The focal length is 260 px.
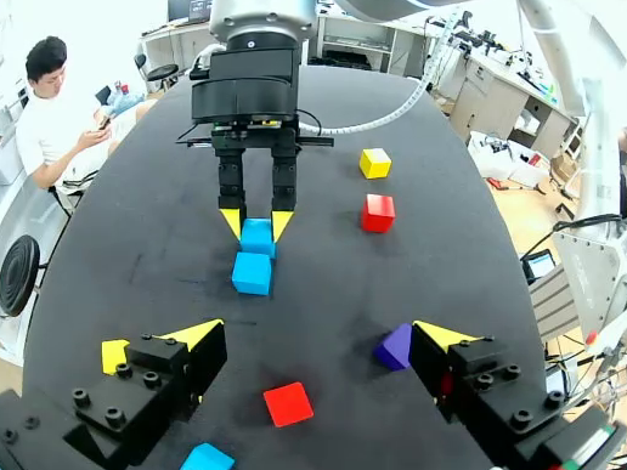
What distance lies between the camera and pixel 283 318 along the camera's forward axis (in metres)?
0.23

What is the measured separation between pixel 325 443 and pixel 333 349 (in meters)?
0.09

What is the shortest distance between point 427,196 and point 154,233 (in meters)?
0.36

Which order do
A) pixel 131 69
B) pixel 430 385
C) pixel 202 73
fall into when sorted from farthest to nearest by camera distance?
pixel 131 69, pixel 202 73, pixel 430 385

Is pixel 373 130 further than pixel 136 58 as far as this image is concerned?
No

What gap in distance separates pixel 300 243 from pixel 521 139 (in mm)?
2450

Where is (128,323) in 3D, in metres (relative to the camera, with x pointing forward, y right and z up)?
(0.203, -0.193, -0.093)

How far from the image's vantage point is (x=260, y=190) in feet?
1.04

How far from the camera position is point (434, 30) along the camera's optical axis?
162.1 centimetres

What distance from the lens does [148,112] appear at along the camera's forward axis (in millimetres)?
443

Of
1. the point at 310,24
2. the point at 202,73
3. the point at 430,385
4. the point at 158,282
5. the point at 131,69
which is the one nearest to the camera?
the point at 430,385

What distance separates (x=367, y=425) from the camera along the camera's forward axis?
0.17 metres

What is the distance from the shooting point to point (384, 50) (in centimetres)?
199.0

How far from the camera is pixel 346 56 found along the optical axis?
220.0 cm

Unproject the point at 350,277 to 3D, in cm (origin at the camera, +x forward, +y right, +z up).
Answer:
(25.6, 3.7, -4.3)

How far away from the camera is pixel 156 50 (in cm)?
190.8

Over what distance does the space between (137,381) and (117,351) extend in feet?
0.59

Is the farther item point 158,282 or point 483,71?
point 483,71

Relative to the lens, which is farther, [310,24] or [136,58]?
[136,58]

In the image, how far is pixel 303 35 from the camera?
16.8 cm

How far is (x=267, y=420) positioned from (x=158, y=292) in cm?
16.7

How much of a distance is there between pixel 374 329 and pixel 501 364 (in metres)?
0.18

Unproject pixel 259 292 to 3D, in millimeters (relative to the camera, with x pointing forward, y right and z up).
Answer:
(229, -50, -53)
